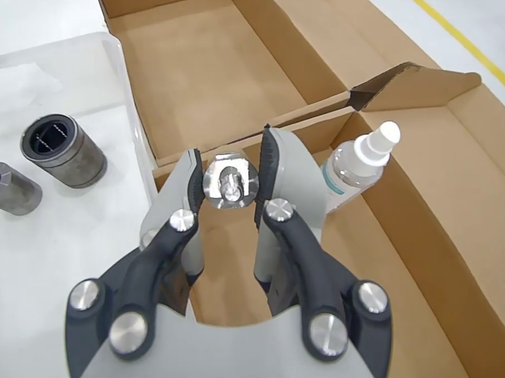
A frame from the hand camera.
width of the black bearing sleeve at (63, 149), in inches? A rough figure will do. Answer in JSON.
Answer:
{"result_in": 2}
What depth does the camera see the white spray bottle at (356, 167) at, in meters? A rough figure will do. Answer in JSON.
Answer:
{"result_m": 0.19}
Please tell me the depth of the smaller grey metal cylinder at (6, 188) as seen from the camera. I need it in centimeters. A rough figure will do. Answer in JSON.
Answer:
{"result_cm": 23}
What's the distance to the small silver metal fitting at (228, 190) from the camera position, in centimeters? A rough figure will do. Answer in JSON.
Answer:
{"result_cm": 11}
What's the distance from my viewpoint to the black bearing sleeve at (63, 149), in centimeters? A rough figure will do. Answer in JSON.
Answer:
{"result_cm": 23}
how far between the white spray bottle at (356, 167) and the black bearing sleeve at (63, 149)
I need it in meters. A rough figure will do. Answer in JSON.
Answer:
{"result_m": 0.24}
